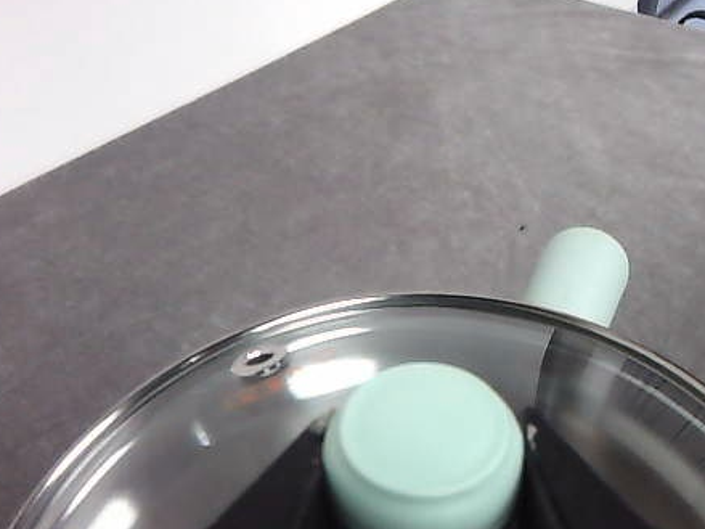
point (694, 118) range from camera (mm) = 551
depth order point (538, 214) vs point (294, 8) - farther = point (294, 8)
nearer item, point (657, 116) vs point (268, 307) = point (268, 307)
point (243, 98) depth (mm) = 594
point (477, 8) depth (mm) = 727
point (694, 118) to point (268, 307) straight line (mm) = 372
